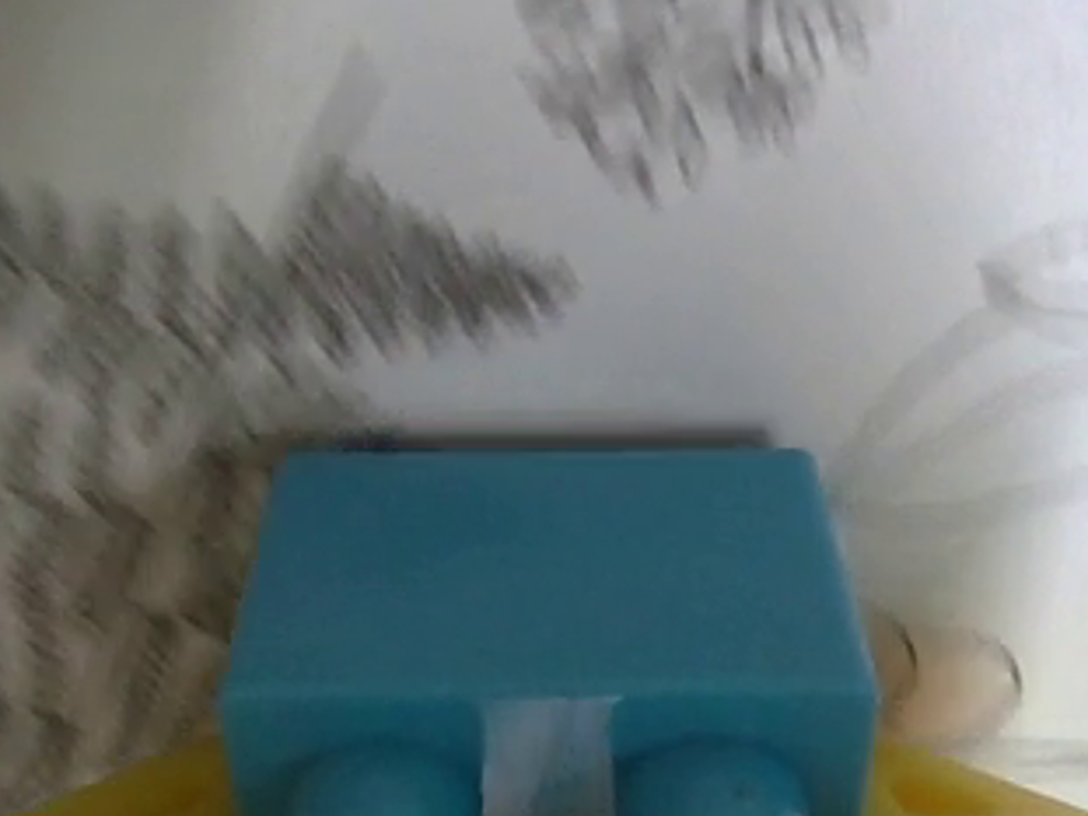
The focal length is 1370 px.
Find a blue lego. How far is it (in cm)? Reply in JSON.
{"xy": [554, 691], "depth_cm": 6.7}
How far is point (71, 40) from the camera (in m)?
0.07
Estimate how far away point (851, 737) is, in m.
0.07
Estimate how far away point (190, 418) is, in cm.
8.3
